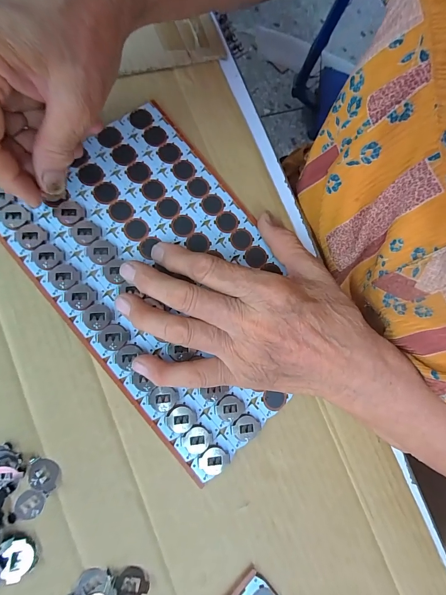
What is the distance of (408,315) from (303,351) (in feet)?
0.248

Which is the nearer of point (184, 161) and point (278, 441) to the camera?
point (278, 441)

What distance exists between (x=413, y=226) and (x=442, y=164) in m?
0.037

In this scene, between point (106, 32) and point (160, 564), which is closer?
point (106, 32)

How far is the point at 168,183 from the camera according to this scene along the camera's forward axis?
0.787ft

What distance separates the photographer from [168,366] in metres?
0.200

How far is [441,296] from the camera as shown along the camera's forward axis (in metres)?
0.187

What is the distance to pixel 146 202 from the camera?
234 mm

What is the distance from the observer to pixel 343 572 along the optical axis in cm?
21.8

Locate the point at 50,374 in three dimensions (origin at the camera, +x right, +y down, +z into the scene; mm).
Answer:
(-112, 50, 202)

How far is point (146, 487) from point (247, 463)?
0.227 feet

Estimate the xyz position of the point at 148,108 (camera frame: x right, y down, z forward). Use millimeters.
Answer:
(-60, -154, 246)

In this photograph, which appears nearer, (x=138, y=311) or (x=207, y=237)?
(x=138, y=311)

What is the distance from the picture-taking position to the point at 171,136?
0.808ft

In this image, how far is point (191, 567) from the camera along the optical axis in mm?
202

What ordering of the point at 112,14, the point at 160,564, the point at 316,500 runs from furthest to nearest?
the point at 316,500 → the point at 160,564 → the point at 112,14

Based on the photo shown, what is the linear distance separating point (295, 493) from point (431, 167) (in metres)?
0.230

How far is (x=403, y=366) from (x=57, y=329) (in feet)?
0.762

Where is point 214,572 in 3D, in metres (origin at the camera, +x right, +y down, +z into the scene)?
(-0.005, 0.179, 0.204)

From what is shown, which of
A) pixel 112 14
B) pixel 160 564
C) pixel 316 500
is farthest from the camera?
pixel 316 500

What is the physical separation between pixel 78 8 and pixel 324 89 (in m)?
1.402

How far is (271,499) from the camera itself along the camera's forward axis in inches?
8.53

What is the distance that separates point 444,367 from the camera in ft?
0.625
